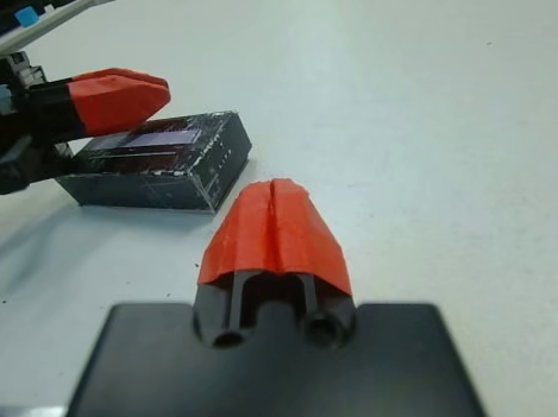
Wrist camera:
The depth of the lid is 7.4 in.
The maximum extent of the lid is roughly 4.6 in.
